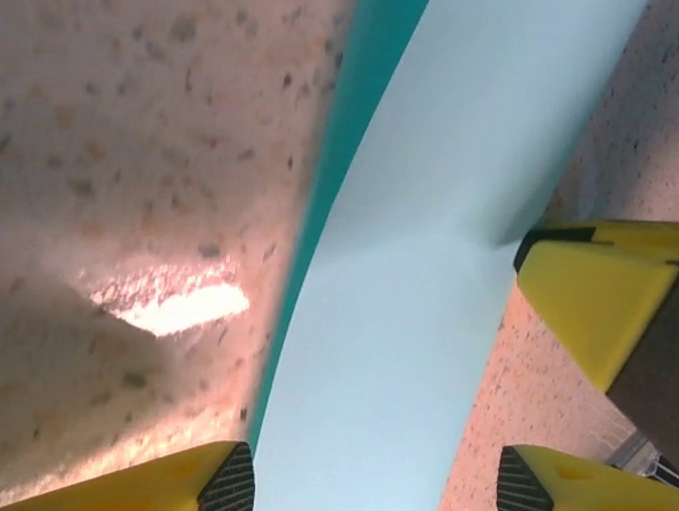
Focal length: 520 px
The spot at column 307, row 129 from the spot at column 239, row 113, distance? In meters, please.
0.014

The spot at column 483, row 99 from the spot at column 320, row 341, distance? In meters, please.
0.068

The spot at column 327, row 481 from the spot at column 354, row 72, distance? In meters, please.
0.112

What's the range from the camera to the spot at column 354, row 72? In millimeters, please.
95

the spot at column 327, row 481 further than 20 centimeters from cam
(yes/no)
No.

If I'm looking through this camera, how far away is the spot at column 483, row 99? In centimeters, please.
12.1

